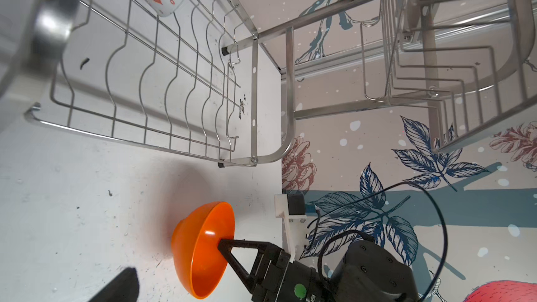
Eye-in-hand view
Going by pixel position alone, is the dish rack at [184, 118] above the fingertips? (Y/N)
Y

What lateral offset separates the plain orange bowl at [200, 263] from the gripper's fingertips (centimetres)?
left: 5.1 cm

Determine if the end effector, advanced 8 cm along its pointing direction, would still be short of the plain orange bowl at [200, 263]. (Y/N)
Y

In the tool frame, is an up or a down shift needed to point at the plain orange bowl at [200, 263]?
down

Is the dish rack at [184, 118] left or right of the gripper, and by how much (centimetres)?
left: 8.3 cm

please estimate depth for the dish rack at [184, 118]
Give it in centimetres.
33.8 cm

